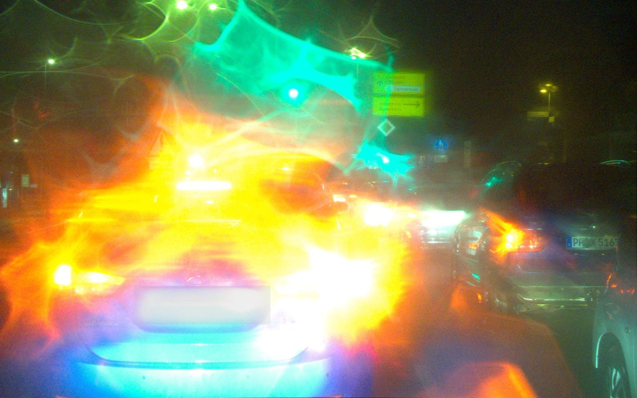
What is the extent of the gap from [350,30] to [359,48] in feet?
2.89

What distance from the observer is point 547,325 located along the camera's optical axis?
34.8ft

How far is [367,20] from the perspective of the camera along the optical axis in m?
49.4

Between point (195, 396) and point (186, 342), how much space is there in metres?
0.26

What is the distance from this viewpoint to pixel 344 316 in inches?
218

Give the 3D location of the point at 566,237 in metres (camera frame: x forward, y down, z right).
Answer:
(10.62, 0.40, 2.34)

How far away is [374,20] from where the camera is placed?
4940 centimetres

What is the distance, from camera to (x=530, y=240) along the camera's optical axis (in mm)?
10639

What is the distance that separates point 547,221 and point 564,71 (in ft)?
125

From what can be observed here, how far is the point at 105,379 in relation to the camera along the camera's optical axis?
17.8 feet

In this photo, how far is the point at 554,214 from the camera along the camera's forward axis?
35.0 ft

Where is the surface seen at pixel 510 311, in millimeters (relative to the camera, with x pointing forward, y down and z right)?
(11038, 1122, 1883)

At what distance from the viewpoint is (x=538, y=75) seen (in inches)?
1877

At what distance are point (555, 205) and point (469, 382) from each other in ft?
8.70

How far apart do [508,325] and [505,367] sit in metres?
1.27

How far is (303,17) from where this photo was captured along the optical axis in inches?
1944

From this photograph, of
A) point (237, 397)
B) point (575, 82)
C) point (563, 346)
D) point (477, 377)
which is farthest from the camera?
point (575, 82)

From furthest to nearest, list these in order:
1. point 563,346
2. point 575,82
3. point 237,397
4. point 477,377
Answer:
point 575,82 → point 563,346 → point 477,377 → point 237,397

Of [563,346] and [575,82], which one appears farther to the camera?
[575,82]

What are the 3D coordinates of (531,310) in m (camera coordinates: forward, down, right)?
(10.69, 1.08, 2.02)

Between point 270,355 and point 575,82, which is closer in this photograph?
point 270,355

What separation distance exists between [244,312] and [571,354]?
18.9ft
